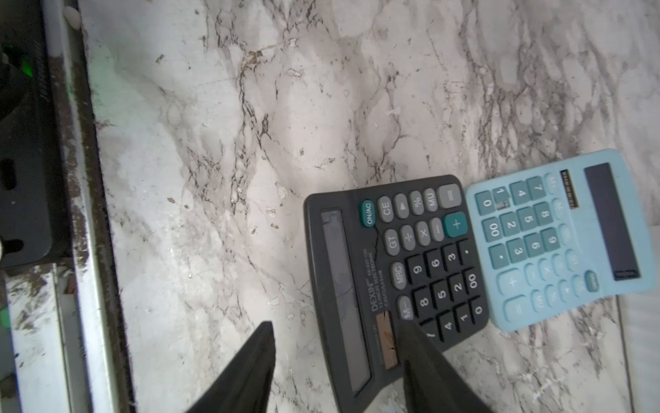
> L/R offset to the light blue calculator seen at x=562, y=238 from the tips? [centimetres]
right 19.7
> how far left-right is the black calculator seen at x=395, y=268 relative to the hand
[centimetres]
right 4.2
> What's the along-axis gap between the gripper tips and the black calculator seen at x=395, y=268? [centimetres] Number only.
5.9
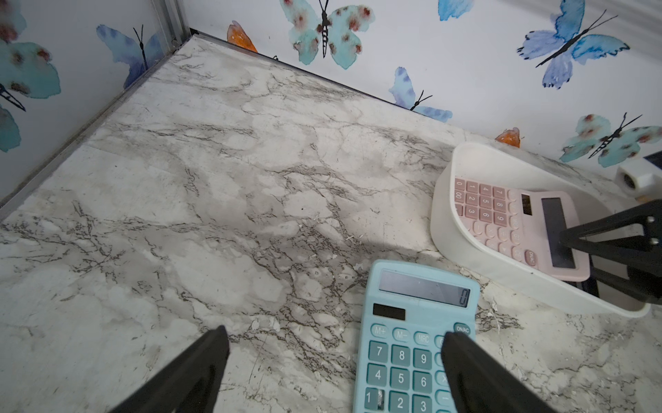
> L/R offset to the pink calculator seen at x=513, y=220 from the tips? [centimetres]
right 22.5
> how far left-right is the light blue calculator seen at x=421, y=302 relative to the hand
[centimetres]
right 8.8
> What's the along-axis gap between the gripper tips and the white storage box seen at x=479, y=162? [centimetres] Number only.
27.2
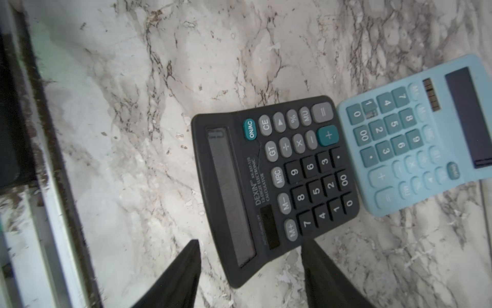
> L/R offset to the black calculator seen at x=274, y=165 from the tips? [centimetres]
right 2.2
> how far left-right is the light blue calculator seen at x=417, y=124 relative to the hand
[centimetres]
right 17.4
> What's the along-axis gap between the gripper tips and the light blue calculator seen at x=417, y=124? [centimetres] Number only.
10.9
